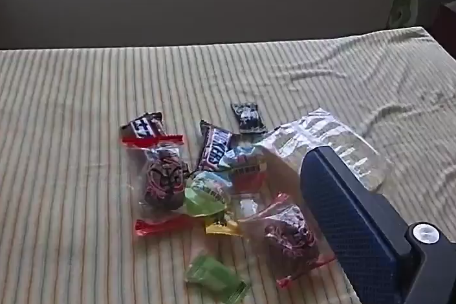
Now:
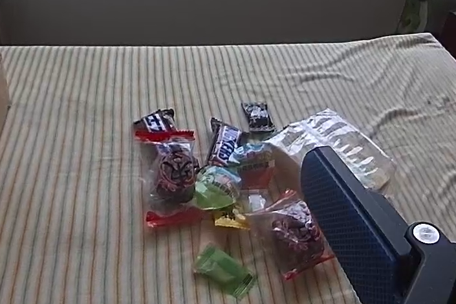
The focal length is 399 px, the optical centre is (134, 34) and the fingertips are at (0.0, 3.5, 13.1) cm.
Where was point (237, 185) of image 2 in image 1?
[228, 190]
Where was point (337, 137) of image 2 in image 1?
[330, 138]
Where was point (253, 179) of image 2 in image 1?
[245, 183]
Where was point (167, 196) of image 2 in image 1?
[157, 204]
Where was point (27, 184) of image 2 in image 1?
[13, 193]
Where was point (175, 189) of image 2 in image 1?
[165, 196]
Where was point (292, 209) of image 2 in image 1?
[285, 214]
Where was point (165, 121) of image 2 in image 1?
[153, 125]
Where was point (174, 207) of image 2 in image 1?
[164, 214]
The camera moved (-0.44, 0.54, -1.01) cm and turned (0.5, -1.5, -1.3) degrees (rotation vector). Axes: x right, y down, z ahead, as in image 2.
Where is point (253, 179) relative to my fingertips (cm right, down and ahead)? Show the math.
In image 1: (245, 183)
Lens distortion: significant, but it mostly cancels in the depth
Corrected for the turn = (245, 183) rotated by (-0.5, 1.5, 1.3) degrees = (253, 191)
Parallax in y = 191 - 179 = 12 px
Pixels from centre = 191 - 34 = 157 px
Depth = (focal length * move down - pixels from centre * move ahead) / parallax = (399 * 0.54 - 157 * (-1.01)) / 12 = (215.46 - (-158.57)) / 12 = 374.03 / 12 = 31.2 cm
Right of the camera: about 10.2 cm
Down from the camera: about 12.3 cm
From the fingertips = (right, down, depth) - fingertips = (10.2, 12.3, 31.2) - (0.0, 3.5, 13.1) = (10.2, 8.8, 18.1) cm
Would the fingertips close on that exact spot? no
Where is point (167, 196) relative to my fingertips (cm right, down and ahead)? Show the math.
In image 1: (157, 204)
Lens distortion: significant, but it mostly cancels in the depth
Corrected for the turn = (157, 204) rotated by (-0.5, 1.5, 1.3) degrees = (164, 209)
Parallax in y = 209 - 196 = 13 px
Pixels from centre = 209 - 34 = 175 px
Depth = (focal length * move down - pixels from centre * move ahead) / parallax = (399 * 0.54 - 175 * (-1.01)) / 13 = (215.46 - (-176.75)) / 13 = 392.21 / 13 = 30.2 cm
Right of the camera: about 2.7 cm
Down from the camera: about 13.1 cm
From the fingertips = (right, down, depth) - fingertips = (2.7, 13.1, 30.2) - (0.0, 3.5, 13.1) = (2.7, 9.6, 17.1) cm
Would the fingertips close on that exact spot? no
